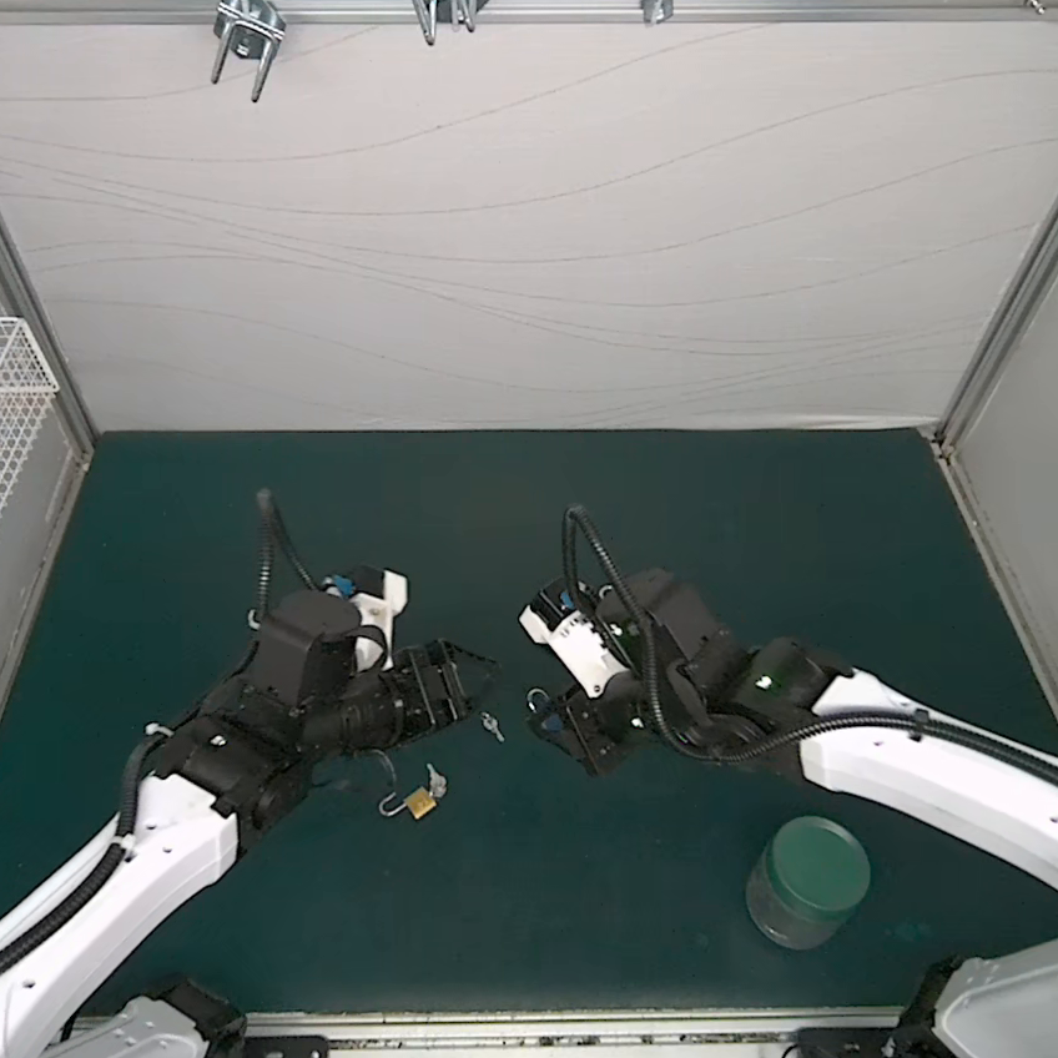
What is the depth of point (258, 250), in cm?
105.2
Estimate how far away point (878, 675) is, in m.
0.569
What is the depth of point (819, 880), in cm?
76.1
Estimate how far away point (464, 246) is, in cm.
104.6
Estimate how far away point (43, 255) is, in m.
1.055
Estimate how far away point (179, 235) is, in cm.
103.4
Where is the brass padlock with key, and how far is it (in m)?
(419, 802), 0.904 m
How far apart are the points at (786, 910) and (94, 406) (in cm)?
103.5
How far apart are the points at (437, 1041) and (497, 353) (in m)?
0.769
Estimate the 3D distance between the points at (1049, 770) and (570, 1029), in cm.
48.4
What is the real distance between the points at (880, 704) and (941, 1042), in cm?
28.4
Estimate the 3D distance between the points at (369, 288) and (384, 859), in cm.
64.5
